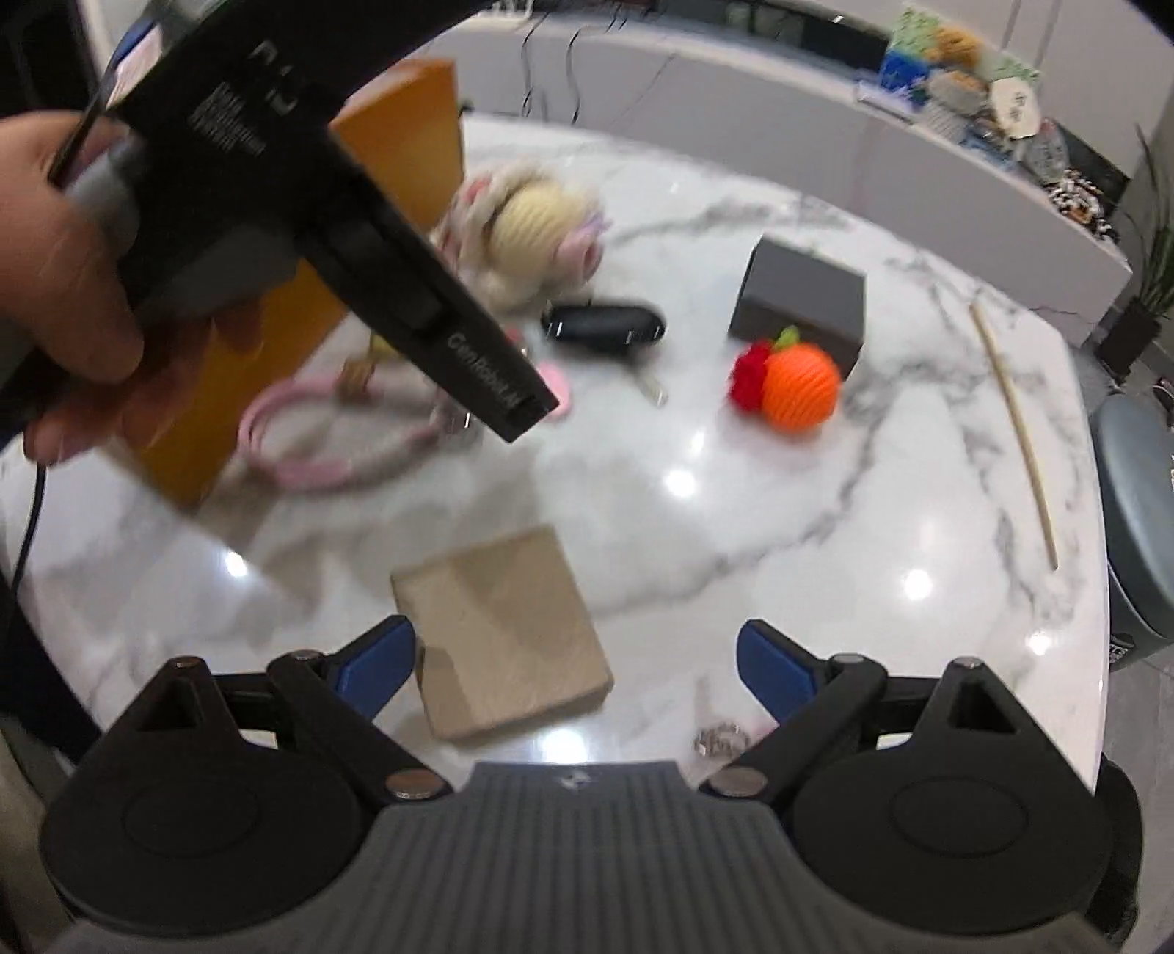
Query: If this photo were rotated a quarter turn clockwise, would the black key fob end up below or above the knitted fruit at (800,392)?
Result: Above
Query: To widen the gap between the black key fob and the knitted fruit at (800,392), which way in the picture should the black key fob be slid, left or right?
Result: Left
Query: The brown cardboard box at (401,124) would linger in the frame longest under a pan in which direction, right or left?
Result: Left
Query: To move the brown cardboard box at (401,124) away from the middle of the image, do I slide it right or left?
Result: Left
